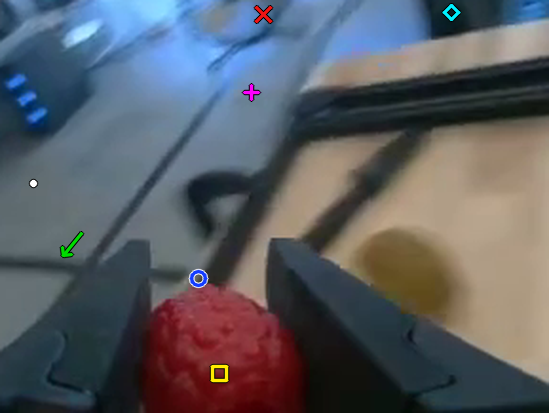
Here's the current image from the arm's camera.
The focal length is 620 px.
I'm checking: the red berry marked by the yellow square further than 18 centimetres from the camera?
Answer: no
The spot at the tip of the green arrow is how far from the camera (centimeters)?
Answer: 255 centimetres, roughly.
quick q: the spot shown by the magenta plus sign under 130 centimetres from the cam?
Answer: no
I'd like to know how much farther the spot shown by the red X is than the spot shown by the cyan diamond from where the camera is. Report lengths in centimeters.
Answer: 99 centimetres more distance.
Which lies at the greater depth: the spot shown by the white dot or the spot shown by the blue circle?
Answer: The spot shown by the white dot is deeper.
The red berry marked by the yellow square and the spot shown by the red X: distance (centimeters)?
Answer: It's about 348 centimetres.
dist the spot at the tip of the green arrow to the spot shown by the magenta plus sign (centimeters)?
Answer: About 124 centimetres apart.
